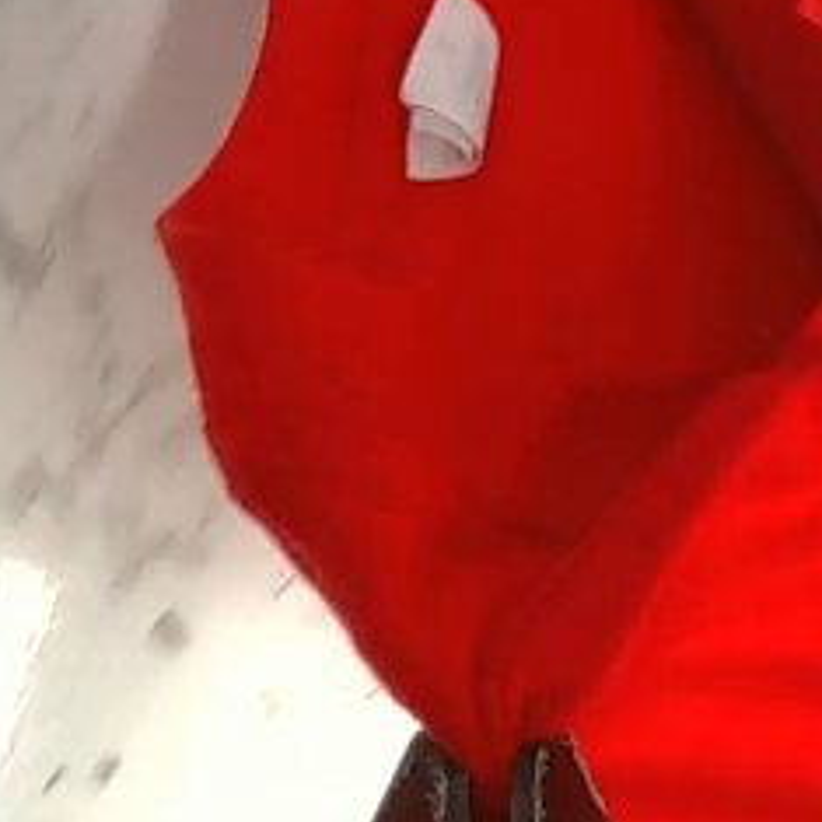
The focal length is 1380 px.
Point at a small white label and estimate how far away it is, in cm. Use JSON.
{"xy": [445, 85], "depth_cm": 29.8}
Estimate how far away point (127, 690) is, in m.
0.306
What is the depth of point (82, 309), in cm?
28.4
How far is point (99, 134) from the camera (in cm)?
28.1
